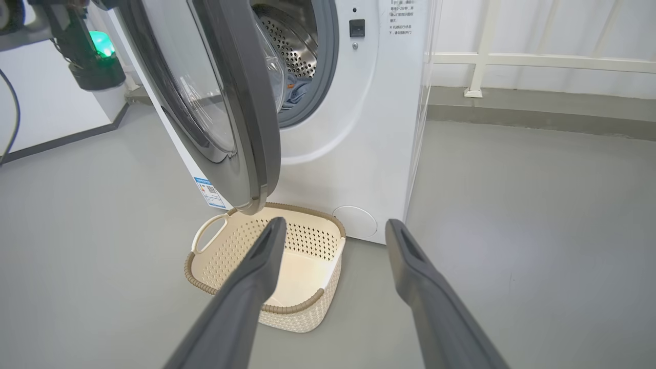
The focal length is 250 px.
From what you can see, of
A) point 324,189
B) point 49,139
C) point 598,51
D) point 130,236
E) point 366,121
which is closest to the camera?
point 366,121

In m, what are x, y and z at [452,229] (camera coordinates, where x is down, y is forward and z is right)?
(0.106, 0.600, 0.294)

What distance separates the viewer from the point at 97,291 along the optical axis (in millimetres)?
562

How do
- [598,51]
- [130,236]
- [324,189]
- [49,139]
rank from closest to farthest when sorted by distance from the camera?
[324,189] → [130,236] → [598,51] → [49,139]

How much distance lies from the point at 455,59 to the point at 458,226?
0.662 meters

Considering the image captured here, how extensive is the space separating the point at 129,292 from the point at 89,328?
9.0 cm

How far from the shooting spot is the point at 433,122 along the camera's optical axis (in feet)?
3.407

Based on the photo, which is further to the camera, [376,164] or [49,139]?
[49,139]

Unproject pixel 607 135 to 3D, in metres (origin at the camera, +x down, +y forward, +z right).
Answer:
(-0.177, 0.854, 0.991)

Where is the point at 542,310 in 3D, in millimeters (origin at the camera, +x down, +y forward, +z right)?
(223, 434, 379)

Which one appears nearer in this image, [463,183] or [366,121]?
[366,121]

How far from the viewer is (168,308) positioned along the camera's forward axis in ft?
1.689

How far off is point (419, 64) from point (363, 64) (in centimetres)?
7.9

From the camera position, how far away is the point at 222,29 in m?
0.165

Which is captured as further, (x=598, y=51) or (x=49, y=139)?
(x=49, y=139)

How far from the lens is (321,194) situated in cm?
53.2

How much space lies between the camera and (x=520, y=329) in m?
0.414

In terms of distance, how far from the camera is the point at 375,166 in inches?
17.31

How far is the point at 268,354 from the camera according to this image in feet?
1.405

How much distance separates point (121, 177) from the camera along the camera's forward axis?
95.2 centimetres

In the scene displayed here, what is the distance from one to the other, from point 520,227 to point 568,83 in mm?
757

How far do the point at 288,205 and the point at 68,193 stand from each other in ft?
3.138

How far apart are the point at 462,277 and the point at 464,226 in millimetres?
143
